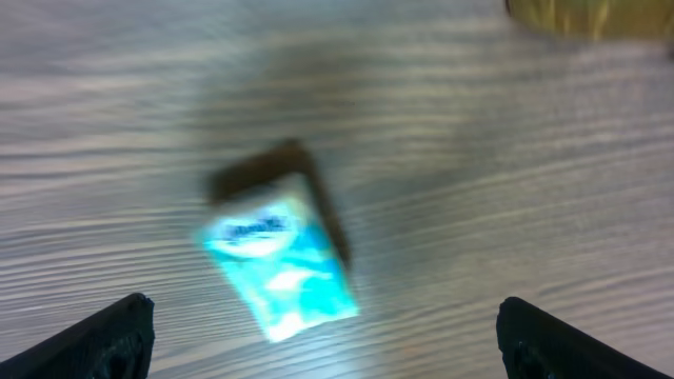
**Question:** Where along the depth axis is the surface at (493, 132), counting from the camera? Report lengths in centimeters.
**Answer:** 16.7cm

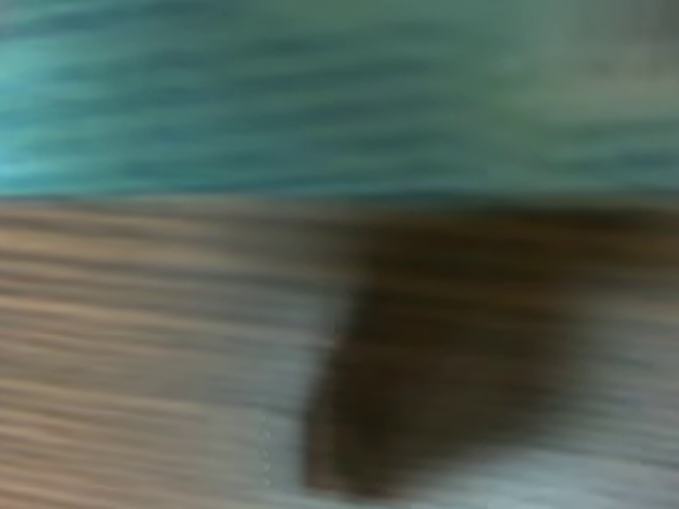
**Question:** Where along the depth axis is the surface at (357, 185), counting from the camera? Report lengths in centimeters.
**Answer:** 8.9cm

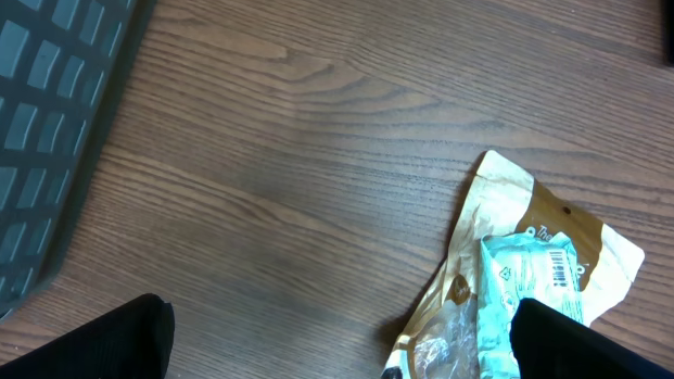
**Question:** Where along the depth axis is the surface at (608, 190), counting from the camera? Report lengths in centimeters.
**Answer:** 28.6cm

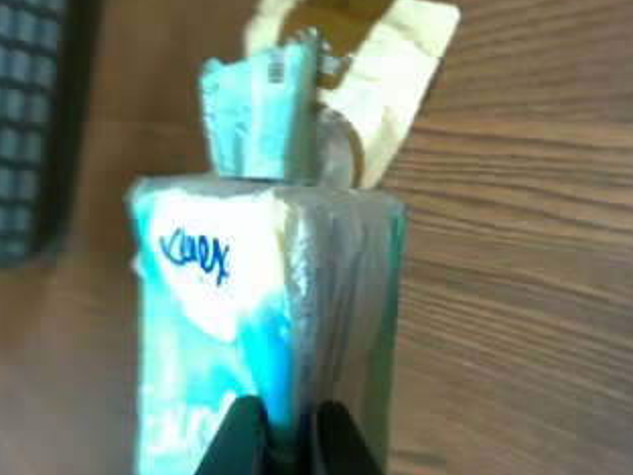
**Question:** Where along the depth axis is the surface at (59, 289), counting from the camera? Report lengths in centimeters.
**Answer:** 67.2cm

